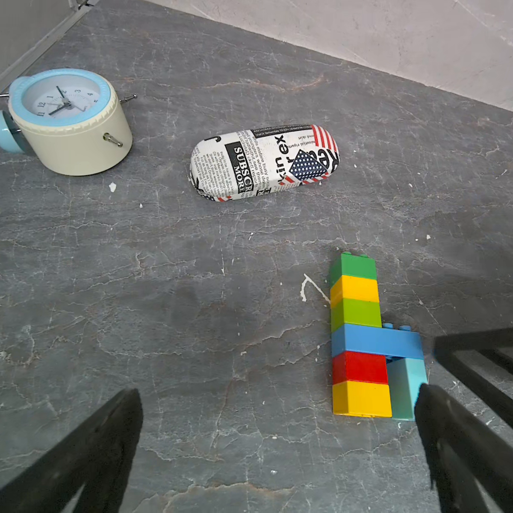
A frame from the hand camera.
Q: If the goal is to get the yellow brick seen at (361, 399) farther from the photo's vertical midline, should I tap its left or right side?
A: Left.
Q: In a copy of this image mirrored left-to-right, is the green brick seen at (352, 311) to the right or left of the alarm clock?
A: Left.
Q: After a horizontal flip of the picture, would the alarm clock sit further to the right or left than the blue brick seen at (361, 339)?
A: Right.
